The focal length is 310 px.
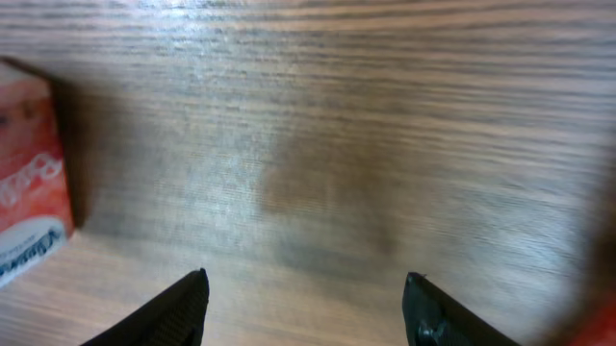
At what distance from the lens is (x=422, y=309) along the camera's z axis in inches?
3.11

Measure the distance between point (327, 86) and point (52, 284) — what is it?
0.188 metres

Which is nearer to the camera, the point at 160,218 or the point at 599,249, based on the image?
the point at 599,249

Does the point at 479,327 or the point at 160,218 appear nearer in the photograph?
the point at 479,327

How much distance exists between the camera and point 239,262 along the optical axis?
4.88 inches

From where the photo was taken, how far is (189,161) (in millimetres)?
106

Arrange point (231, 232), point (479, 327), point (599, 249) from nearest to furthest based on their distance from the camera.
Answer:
point (479, 327)
point (599, 249)
point (231, 232)

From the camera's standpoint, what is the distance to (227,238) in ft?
0.391

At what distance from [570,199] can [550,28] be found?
0.045m

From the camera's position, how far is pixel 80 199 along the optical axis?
13.0 centimetres

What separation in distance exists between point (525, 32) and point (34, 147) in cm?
14.8

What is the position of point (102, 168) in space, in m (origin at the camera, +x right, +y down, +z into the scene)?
(-0.077, -0.001, 0.118)

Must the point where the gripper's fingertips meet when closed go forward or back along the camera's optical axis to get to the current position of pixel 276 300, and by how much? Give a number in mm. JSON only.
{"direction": "forward", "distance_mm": 34}

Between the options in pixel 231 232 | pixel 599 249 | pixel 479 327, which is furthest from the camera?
pixel 231 232

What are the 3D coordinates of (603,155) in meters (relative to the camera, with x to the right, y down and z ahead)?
(0.072, -0.004, 0.075)

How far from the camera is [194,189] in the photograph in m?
0.112

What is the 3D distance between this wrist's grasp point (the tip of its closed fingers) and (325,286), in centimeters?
2.6

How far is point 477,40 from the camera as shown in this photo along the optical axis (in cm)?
7.0

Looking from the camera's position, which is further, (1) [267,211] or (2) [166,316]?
(1) [267,211]

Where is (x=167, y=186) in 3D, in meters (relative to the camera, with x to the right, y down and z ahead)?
(-0.050, 0.005, 0.114)

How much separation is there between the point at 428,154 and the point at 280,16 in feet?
0.174

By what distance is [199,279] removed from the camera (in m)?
0.088

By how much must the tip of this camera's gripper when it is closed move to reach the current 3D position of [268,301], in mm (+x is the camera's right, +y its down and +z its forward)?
(-15, 20, 36)

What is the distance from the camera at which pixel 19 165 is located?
0.340 feet

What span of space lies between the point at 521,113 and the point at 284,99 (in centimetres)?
6.0

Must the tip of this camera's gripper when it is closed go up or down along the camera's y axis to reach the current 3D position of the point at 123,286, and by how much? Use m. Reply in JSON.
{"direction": "down", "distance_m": 0.022}

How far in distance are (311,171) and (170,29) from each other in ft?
0.186
